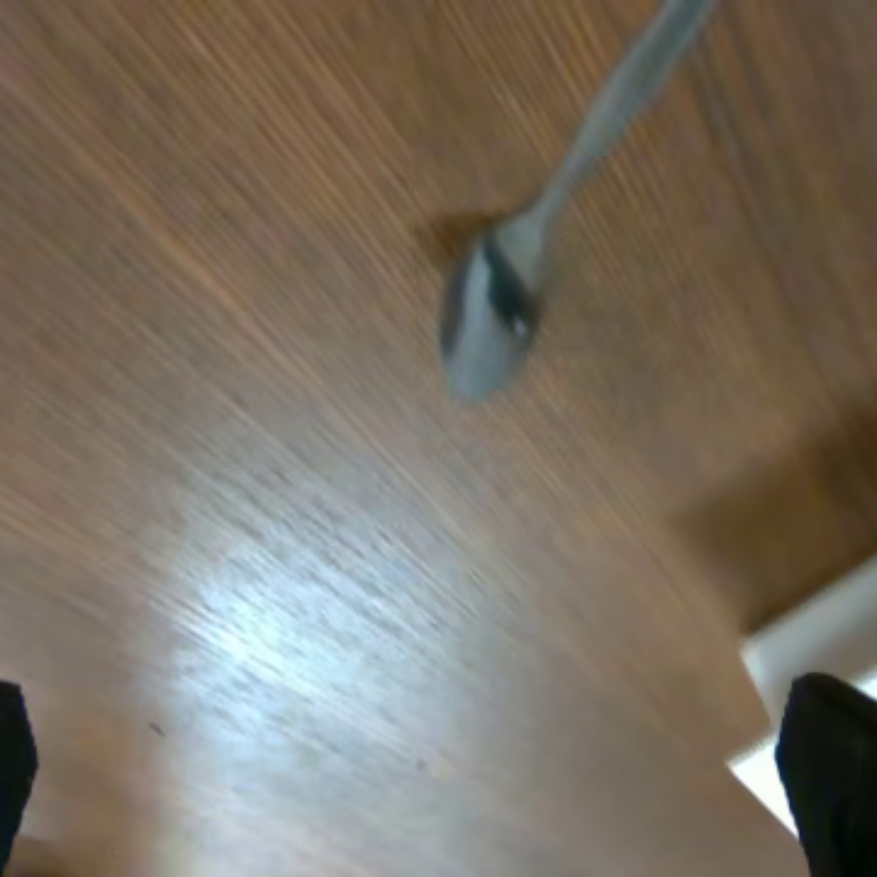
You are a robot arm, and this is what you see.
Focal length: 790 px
- lens-to-metal spoon @ (x=493, y=308) distance: 172 mm
- offset from gripper axis to the metal spoon @ (x=493, y=308): right 18 mm; up 22 mm
